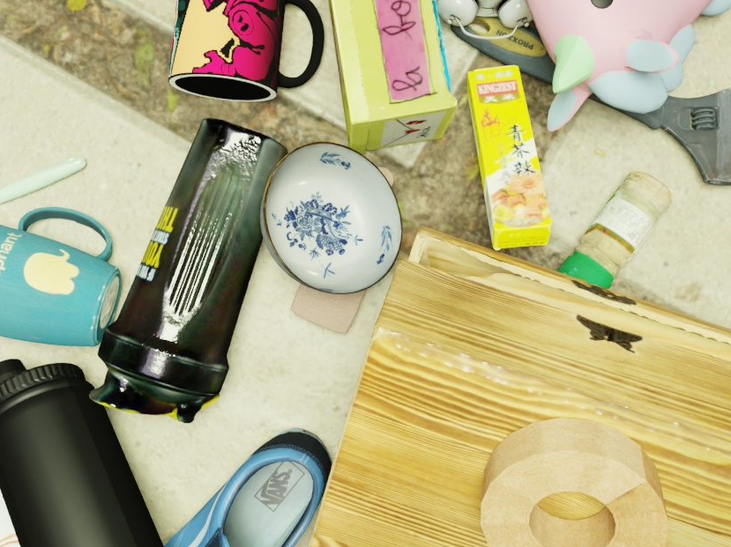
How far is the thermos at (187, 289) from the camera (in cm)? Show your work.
Edges: (240, 126), (144, 414)
Physical span across the view ≈ 22.9 cm
Span in pixels = √((240 − 144)² + (414 − 126)²) = 304 px
Focal length ≈ 810 px
Depth = focal length × physical span / span in pixels = 810 × 22.9 / 304 = 61.0 cm
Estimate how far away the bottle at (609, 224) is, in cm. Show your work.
Edges: (656, 178), (582, 280)
Physical span across the view ≈ 9.6 cm
Span in pixels = √((656 − 582)² + (280 − 178)²) = 126 px
Depth = focal length × physical span / span in pixels = 810 × 9.6 / 126 = 61.7 cm
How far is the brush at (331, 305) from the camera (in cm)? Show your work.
Edges: (384, 167), (317, 325)
Physical span across the view ≈ 13.6 cm
Span in pixels = √((384 − 317)² + (325 − 167)²) = 172 px
Depth = focal length × physical span / span in pixels = 810 × 13.6 / 172 = 64.0 cm
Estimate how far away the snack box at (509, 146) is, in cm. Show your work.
Edges: (494, 67), (523, 247)
Physical span across the view ≈ 13.5 cm
Span in pixels = √((523 − 494)² + (247 − 67)²) = 182 px
Depth = focal length × physical span / span in pixels = 810 × 13.5 / 182 = 60.1 cm
